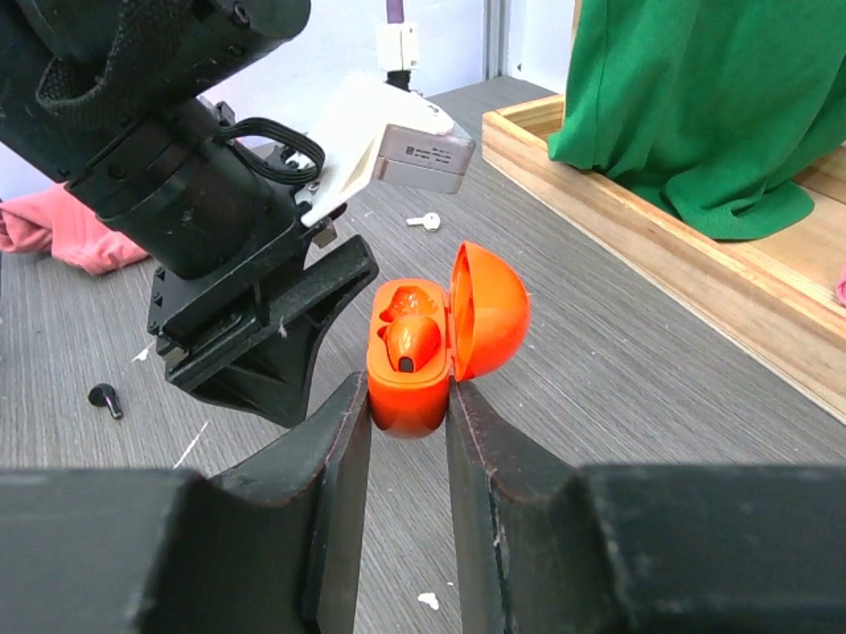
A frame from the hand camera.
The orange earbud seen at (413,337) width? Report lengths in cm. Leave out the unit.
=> 1.3
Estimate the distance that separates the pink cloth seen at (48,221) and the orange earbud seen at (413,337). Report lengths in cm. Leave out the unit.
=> 51.3
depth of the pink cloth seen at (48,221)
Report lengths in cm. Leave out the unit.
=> 48.6
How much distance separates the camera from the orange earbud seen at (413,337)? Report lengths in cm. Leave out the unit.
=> 12.3
